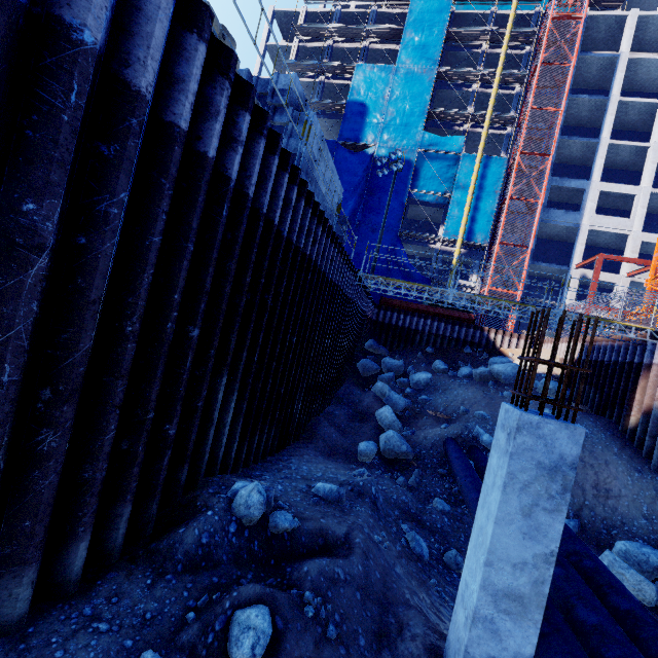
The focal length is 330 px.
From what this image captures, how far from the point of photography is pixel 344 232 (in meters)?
13.0

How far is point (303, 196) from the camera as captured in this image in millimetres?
6652

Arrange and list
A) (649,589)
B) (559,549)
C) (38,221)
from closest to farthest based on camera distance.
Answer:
(38,221) < (559,549) < (649,589)

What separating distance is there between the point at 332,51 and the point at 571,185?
28.5 meters

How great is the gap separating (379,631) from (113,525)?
3534 mm

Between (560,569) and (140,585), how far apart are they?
679 cm

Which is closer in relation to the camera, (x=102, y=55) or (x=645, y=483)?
(x=102, y=55)

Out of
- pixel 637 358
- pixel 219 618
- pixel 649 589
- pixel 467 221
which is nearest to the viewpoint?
pixel 219 618

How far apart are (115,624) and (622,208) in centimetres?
4502

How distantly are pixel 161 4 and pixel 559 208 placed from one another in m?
41.1

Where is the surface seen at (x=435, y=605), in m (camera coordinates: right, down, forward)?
(1.87, 4.85, 5.78)

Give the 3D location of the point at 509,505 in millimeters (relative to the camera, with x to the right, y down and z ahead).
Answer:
(1825, 1784, 3328)

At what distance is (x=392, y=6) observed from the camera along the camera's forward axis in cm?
3850

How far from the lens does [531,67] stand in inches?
1299

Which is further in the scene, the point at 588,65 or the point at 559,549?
the point at 588,65

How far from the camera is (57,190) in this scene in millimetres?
2312

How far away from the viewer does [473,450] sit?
12.7 m

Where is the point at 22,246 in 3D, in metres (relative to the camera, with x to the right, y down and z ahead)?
(-2.07, -0.56, 2.22)

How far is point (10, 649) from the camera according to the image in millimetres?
2621

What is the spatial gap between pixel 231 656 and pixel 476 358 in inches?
896

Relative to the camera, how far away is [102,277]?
279cm

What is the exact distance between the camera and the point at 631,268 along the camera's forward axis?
93.9ft

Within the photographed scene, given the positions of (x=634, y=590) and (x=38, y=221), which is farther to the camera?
(x=634, y=590)
